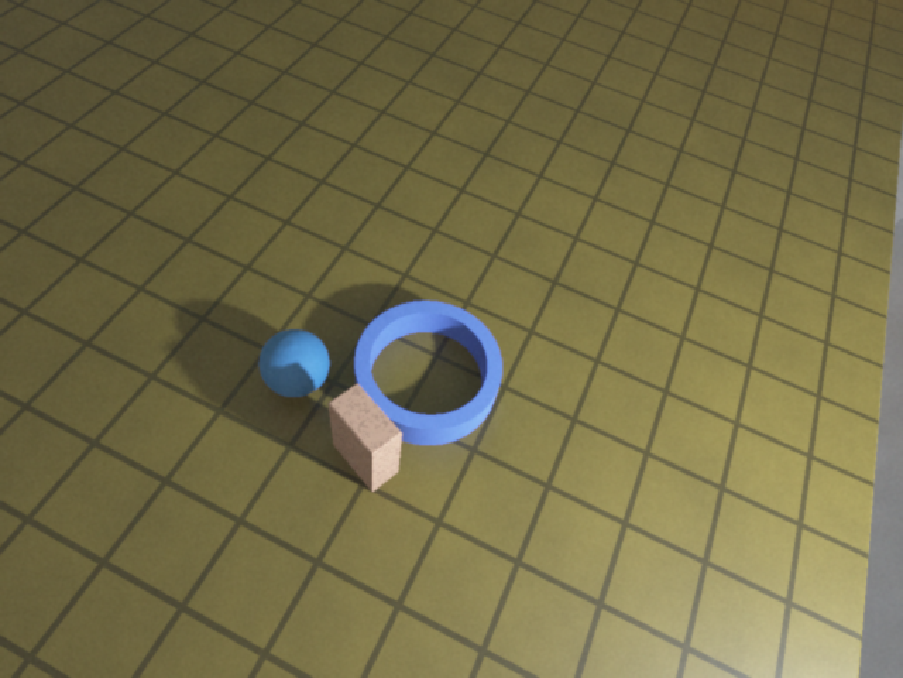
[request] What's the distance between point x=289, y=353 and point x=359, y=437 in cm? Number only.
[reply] 8
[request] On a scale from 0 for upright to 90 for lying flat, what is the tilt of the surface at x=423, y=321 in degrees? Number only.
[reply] 0
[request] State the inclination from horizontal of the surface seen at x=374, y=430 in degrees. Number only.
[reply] 0
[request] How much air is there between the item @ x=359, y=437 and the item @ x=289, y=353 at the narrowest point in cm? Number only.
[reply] 3
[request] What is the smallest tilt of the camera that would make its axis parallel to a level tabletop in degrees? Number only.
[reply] 57
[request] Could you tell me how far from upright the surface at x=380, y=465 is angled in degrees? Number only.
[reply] 0
